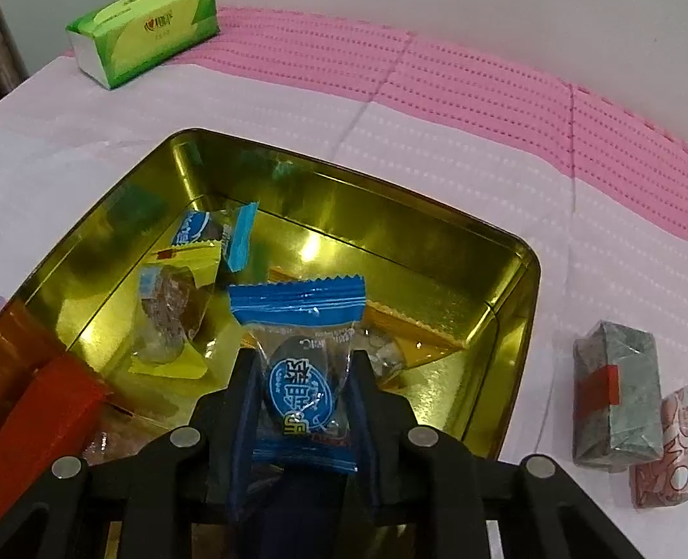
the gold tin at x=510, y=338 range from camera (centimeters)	13.8
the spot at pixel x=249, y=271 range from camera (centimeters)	18.8
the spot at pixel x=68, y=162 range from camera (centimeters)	23.1
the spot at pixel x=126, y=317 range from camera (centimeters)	16.9
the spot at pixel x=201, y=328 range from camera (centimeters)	16.3
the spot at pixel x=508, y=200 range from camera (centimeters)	22.0
